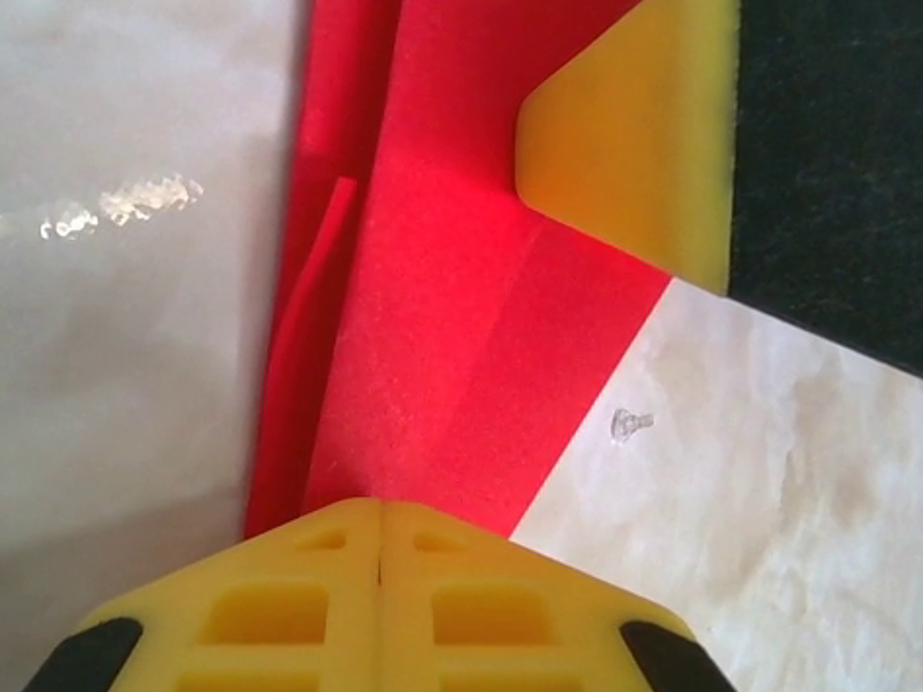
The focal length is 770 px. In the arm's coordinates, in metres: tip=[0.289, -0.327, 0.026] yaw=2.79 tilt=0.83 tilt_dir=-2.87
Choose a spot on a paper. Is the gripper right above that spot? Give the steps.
Paper: at (469, 178)
Spot straight below the gripper: (322, 514)
Error right in the picture ≈ 0.020 m
Error up in the picture ≈ 0.046 m
Picture right, in the arm's axes = (cos(yaw), sin(yaw)) = (cos(2.79), sin(2.79)) = (-0.939, 0.344)
Picture up, in the arm's axes = (-sin(yaw), cos(yaw)) = (-0.344, -0.939)
Move = error right × picture right + error up × picture up = 0.020 × (-0.939, 0.344) + 0.046 × (-0.344, -0.939) = (-0.035, -0.036) m
Target = tip + move = (0.289, -0.327) + (-0.035, -0.036) = (0.254, -0.363) m
Length of the move = √((-0.035)² + (-0.036)²) = 0.050 m
Lined up (within 0.02 m)? 0.050 ≥ 0.02, so no
